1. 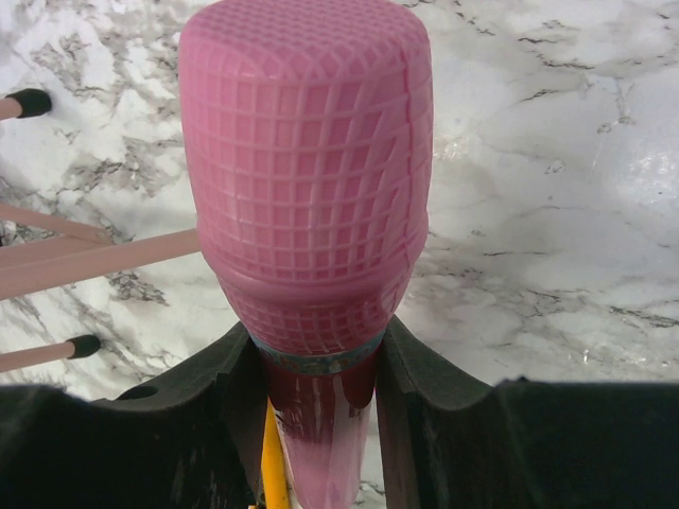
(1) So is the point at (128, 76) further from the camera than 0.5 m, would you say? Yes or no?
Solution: no
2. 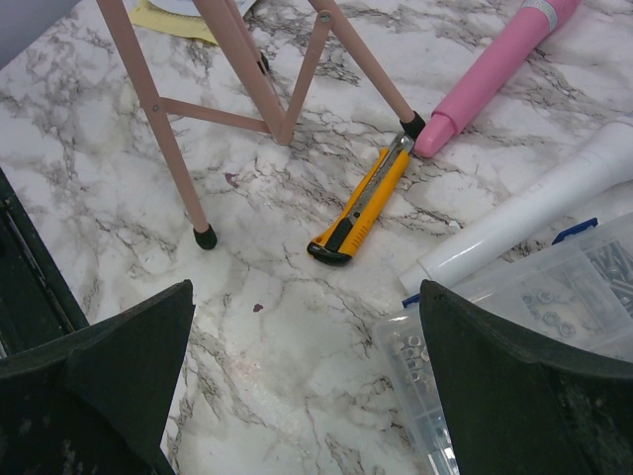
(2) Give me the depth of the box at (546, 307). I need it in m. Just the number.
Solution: 0.276
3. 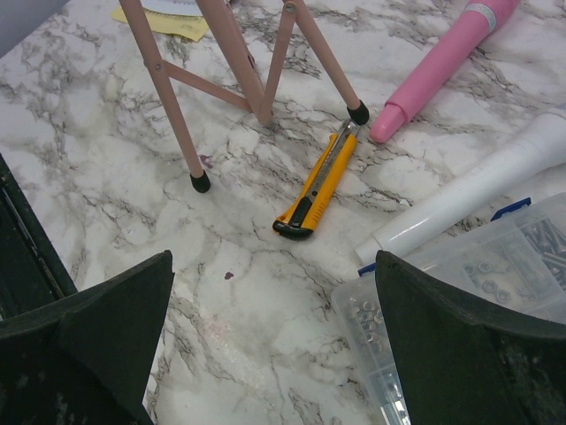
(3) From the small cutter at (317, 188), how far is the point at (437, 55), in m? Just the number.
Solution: 0.182
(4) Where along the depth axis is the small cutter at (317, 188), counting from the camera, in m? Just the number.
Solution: 0.346
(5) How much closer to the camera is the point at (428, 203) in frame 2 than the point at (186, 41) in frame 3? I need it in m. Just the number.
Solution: 0.169
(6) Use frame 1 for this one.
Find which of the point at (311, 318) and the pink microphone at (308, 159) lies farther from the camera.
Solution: point at (311, 318)
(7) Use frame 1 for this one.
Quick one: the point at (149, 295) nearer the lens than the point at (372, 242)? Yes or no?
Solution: no
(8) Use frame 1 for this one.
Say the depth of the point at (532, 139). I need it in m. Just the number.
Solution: 0.171
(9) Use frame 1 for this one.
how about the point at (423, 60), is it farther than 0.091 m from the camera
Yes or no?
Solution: no
